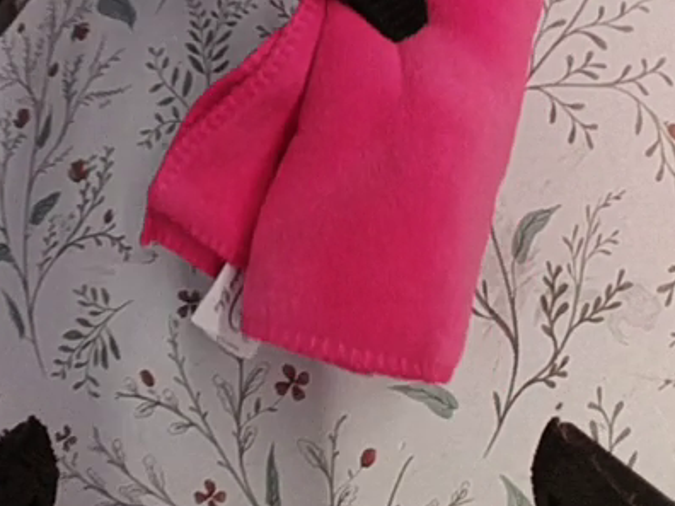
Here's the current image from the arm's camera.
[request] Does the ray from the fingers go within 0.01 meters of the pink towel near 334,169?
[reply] No
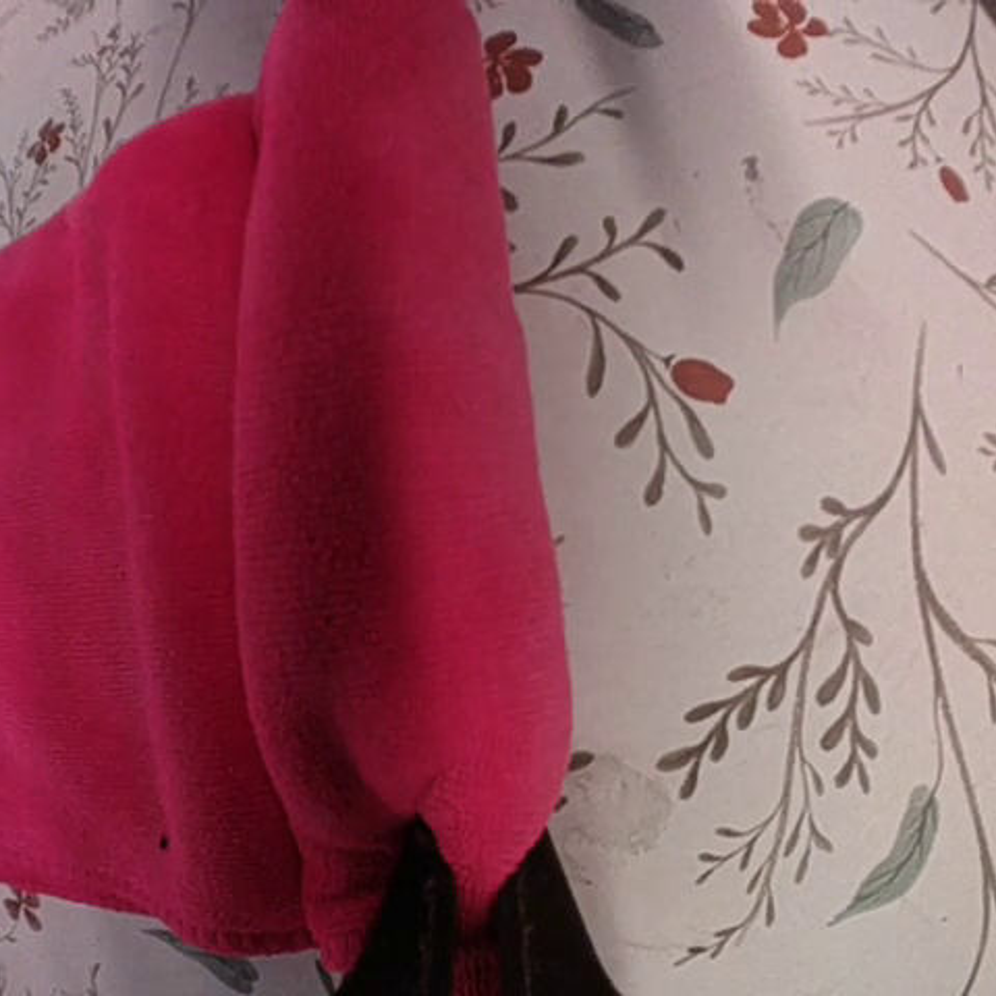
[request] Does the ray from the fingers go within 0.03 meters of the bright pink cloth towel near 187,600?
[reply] No
